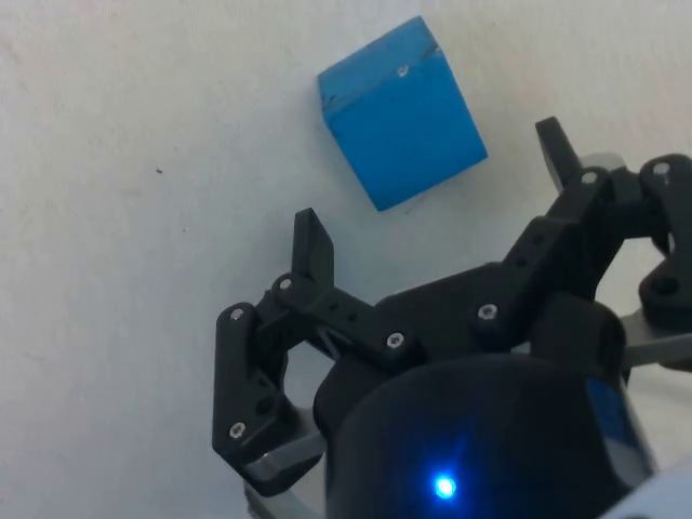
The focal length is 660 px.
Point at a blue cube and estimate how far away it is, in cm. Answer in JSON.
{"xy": [402, 111], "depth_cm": 24.8}
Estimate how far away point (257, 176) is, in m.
0.313
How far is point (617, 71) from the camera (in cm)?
29.9
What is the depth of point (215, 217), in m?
0.324
